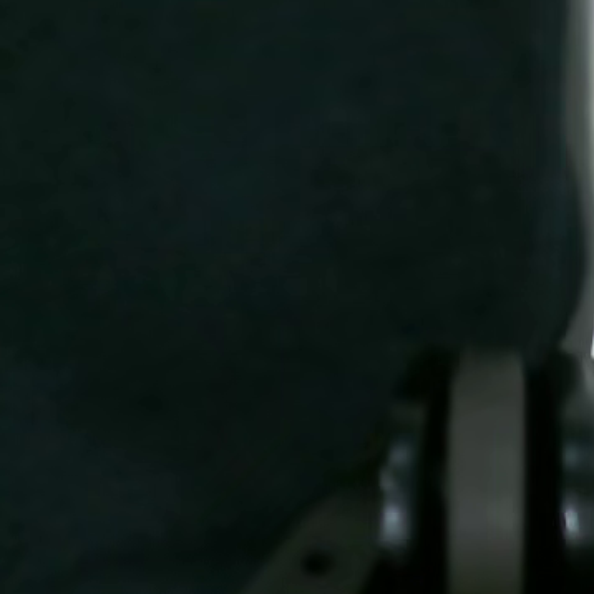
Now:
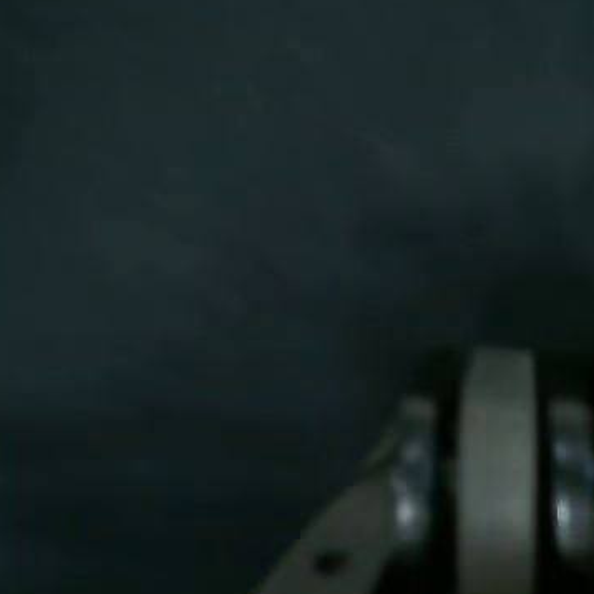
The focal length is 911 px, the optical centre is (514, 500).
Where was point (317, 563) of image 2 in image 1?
on the gripper
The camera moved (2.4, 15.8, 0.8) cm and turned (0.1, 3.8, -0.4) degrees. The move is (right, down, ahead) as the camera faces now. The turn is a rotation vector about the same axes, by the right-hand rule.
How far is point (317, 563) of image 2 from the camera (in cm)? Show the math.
Match in image 1: it moves with the camera, so can't triangulate
Depth ≈ 8.7 cm
